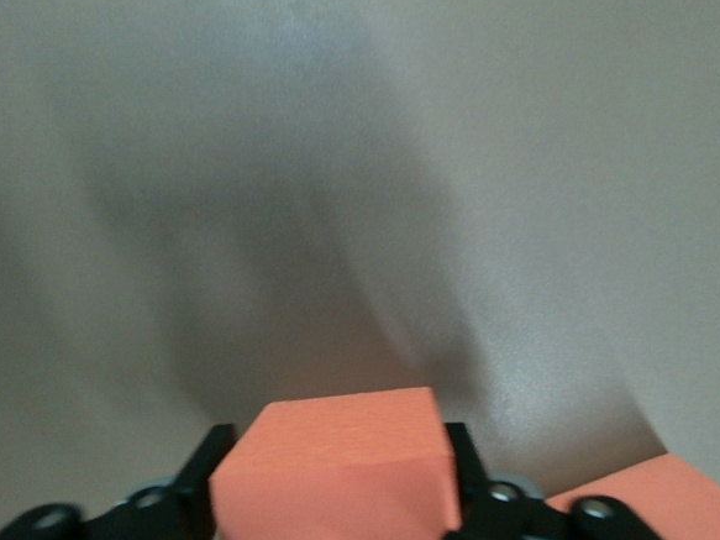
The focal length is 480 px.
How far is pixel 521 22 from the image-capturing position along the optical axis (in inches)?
6.70

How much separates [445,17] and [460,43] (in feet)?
0.04

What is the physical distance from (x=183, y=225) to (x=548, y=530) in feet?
0.49

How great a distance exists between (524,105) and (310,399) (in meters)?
0.13

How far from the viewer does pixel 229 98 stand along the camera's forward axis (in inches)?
6.92

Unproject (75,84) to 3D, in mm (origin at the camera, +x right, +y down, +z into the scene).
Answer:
(-106, -69, 179)

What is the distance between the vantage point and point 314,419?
0.484 ft

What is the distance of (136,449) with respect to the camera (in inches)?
7.02

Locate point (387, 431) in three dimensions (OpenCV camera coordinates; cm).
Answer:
(0.8, 4.5, 13.3)

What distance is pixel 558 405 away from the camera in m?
0.17

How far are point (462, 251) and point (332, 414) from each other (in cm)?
7.2

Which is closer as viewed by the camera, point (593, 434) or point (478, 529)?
point (478, 529)

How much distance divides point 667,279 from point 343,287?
0.12 meters

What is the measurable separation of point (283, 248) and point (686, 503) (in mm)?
153

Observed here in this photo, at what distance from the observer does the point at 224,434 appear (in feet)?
0.48

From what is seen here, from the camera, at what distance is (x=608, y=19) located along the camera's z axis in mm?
169

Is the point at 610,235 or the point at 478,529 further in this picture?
the point at 610,235

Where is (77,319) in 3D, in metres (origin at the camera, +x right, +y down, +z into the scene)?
(-0.105, 0.018, 0.179)

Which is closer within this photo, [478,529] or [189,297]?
[478,529]

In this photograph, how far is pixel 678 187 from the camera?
168mm

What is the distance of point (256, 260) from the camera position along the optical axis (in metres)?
0.18
